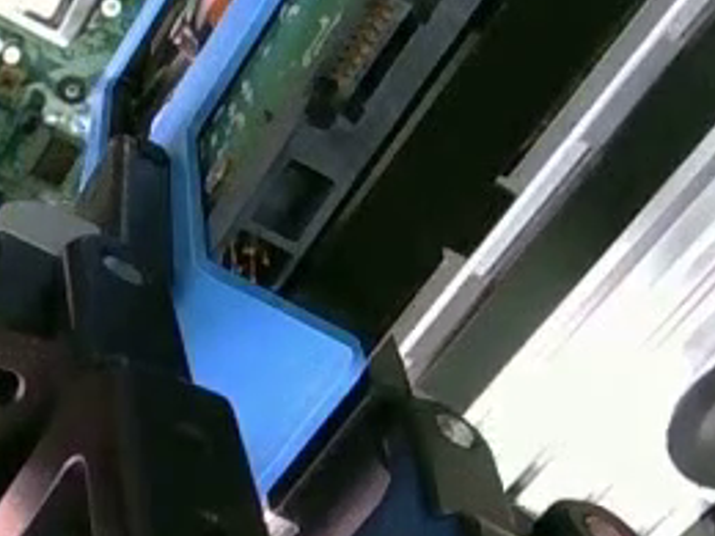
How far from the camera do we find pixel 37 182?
429 millimetres

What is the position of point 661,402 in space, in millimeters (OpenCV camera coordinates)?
(144, 66, 561)

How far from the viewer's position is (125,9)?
40.6 cm

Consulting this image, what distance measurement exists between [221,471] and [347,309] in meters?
0.060

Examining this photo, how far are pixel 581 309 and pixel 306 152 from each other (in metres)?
0.406

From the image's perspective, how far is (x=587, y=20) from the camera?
132 mm

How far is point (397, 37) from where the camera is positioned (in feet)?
0.434

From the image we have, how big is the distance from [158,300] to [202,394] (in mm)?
24

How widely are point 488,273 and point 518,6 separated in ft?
0.587

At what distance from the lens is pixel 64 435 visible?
0.311 feet

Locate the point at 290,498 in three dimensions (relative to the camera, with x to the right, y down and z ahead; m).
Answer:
(-0.009, 0.029, 0.137)

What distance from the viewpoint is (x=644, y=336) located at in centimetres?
54.1

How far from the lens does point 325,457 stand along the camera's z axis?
0.136m

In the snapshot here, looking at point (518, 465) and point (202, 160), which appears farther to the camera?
point (518, 465)

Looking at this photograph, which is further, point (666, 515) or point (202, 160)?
point (666, 515)

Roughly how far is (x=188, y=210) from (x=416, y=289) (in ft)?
0.103

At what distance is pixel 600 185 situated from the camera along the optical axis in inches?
11.58

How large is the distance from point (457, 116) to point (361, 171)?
0.043ft

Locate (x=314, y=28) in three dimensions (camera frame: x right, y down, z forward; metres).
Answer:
(-0.006, -0.030, 0.139)

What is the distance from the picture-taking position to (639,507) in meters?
0.591
